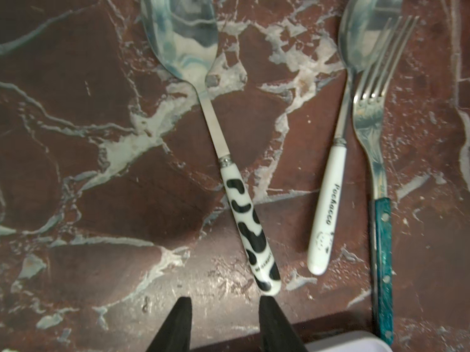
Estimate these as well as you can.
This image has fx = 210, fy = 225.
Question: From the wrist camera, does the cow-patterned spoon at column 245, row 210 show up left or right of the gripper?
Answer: right

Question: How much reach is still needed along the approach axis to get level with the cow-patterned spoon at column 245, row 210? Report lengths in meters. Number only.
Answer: 0.042

